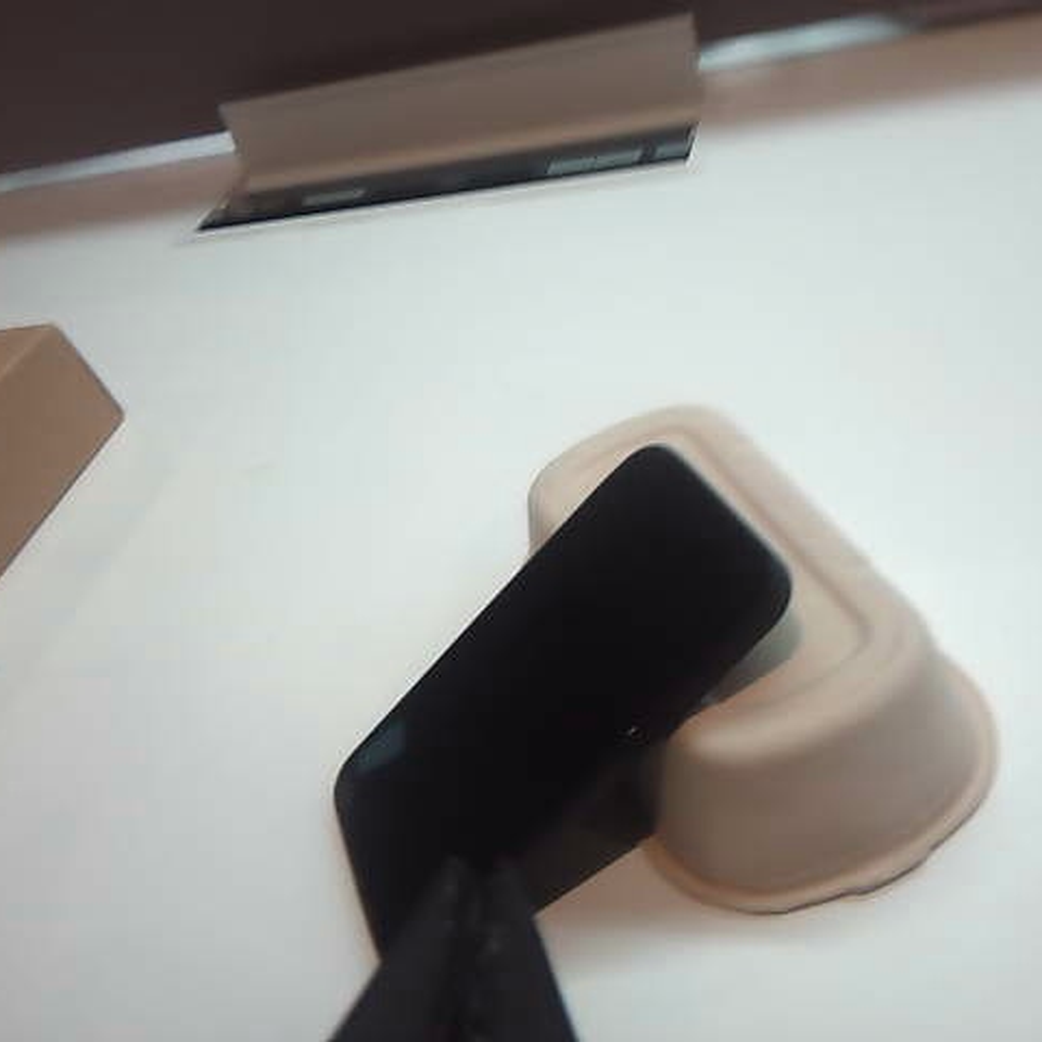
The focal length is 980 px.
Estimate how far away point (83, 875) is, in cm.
34.5
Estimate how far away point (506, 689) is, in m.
0.29
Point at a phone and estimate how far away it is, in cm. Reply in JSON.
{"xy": [656, 587], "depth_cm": 28.3}
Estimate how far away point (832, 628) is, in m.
0.28
